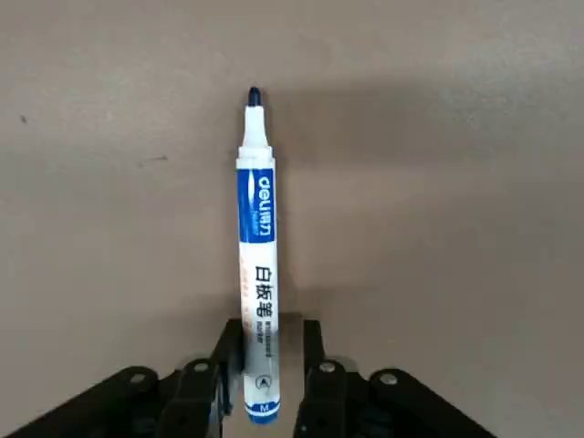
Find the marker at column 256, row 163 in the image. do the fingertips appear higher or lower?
lower
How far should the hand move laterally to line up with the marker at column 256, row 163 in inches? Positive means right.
-0.2
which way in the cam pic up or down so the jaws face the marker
up
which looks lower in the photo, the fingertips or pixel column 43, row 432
pixel column 43, row 432
